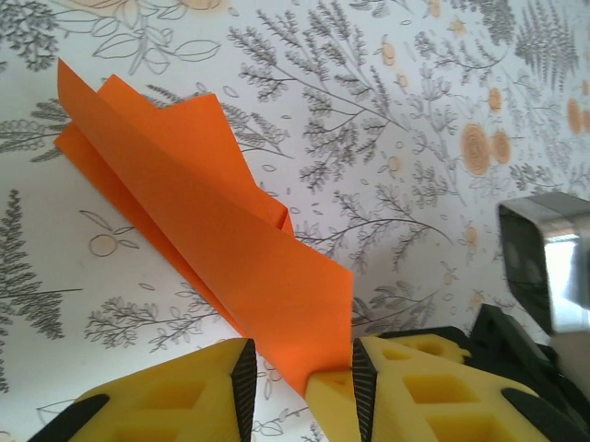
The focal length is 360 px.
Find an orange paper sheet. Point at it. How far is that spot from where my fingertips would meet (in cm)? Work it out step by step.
Where the fingertips would meet: pixel (305, 352), depth ≈ 9.4 cm
Orange paper sheet: pixel (171, 168), depth ≈ 11.8 cm
Forward = object depth - fingertip depth = 11.8 - 9.4 = 2.4 cm
Right of the fingertips ≈ -4.4 cm
Down from the fingertips ≈ -5.2 cm
Straight-line distance = sqrt(forward^2 + right^2 + down^2) = sqrt(2.4^2 + (-4.4)^2 + (-5.2)^2) = 7.2 cm
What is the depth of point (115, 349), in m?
0.127
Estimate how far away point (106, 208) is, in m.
0.127
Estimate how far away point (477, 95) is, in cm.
27.6
